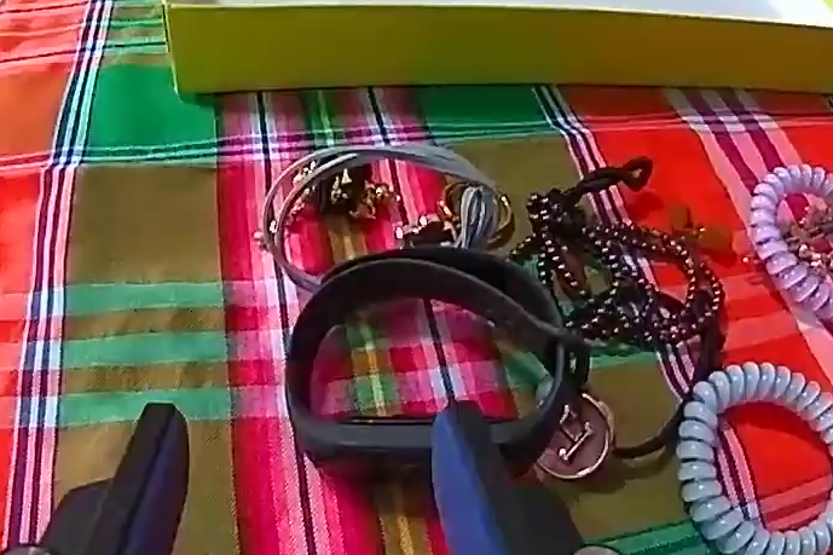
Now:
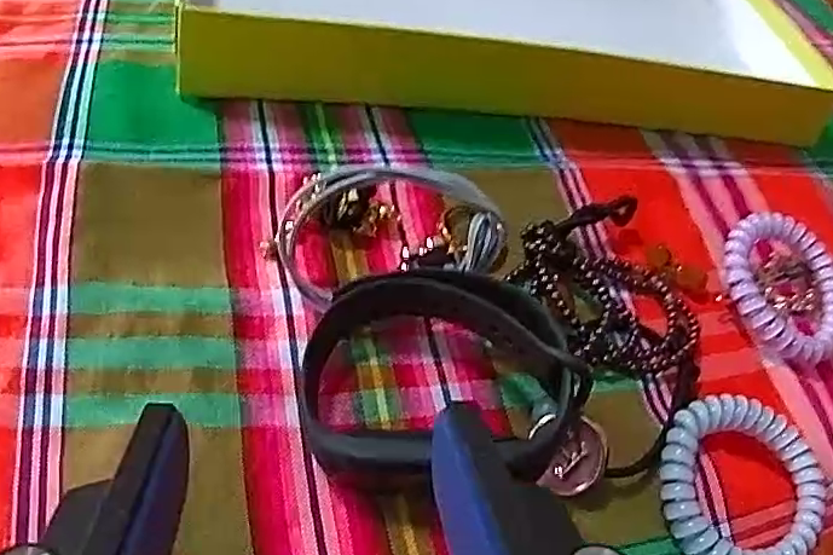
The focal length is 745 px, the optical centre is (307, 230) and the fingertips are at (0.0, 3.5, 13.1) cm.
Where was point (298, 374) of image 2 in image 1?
[288, 363]
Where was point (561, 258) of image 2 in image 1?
[568, 227]
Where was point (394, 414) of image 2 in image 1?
[390, 399]
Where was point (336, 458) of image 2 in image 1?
[326, 448]
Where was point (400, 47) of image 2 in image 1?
[404, 24]
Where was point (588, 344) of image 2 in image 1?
[596, 316]
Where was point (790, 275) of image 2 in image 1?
[826, 229]
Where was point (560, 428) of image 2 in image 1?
[553, 408]
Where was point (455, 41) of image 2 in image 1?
[461, 13]
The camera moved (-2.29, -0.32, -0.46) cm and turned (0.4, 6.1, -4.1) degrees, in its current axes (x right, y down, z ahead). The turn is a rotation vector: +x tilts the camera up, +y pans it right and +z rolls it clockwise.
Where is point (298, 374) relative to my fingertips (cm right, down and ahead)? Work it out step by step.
Match in image 1: (288, 363)
Lens distortion: small
Corrected for the turn = (288, 363) rotated by (-0.4, -6.1, 4.1) degrees = (198, 365)
Shift in x = 198 − 298 = -100 px
Pixels from centre = 198 − 307 = -109 px
Depth = (focal length × move right − pixels from centre × move ahead) / shift = (745 × (-2.29) − (-109) × (-0.46)) / (-100) = (-1706.05 − 50.14) / (-100) = -1756.19 / (-100) = 17.6 cm
Right of the camera = (x − centre x) × depth / focal length = (298 − 307) × 17.6 / 745 = -0.2 cm
Down from the camera = (y − centre y) × depth / focal length = (374 − 230) × 17.6 / 745 = 3.4 cm
From the fingertips = (right, down, depth) − fingertips = (-0.2, 3.4, 17.6) − (0.0, 3.5, 13.1) = (-0.2, -0.1, 4.5) cm
Between the fingers? no
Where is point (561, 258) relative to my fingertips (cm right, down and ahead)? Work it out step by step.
Match in image 1: (568, 227)
Lens distortion: small
Corrected for the turn = (568, 227) rotated by (-0.4, -6.1, 4.1) degrees = (481, 248)
Shift in x = 481 − 561 = -80 px
Pixels from centre = 481 − 307 = 174 px
Depth = (focal length × move right − pixels from centre × move ahead) / shift = (745 × (-2.29) − 174 × (-0.46)) / (-80) = (-1706.05 − (-80.04)) / (-80) = -1626.01 / (-80) = 20.3 cm
Right of the camera ≈ 7.3 cm
Down from the camera ≈ 0.8 cm
From the fingertips = (right, down, depth) − fingertips = (7.3, 0.8, 20.3) − (0.0, 3.5, 13.1) = (7.3, -2.7, 7.2) cm
Between the fingers? no
